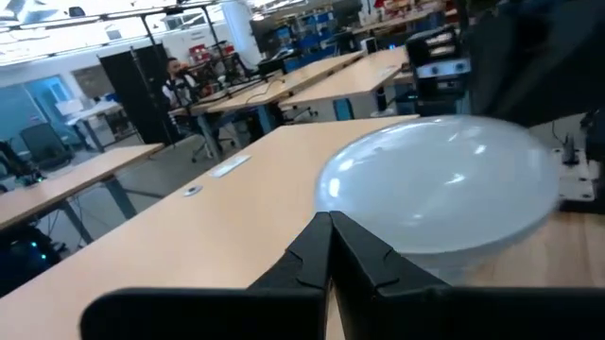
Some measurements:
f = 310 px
[request] Camera-to-surface at (174, 88) range in cm? A rough figure will do. Format: JSON
[reply] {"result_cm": 335}
[request] is the surface at (347, 38) nearer to camera compared to the surface at (264, 116)
Format: JSON
[reply] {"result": false}
[request] Answer this for the image: the surface at (541, 41) closer to the camera than the surface at (238, 64)? Format: JSON
[reply] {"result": true}
[request] please estimate depth for the surface at (450, 69)
Use cm. A rough figure will do. Format: JSON
[reply] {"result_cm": 22}
[request] What's the z-distance of the surface at (40, 260) from the camera in cm? A rough figure will do. Format: JSON
[reply] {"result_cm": 218}
[request] Please estimate how far the surface at (347, 38) lies from the surface at (174, 88). Use cm. A rough figure will do. Format: JSON
[reply] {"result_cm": 232}
[request] Give the 3D distance separating the surface at (238, 64) and the surface at (541, 41). Use cm. A rough figure will do. Format: JSON
[reply] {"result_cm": 383}
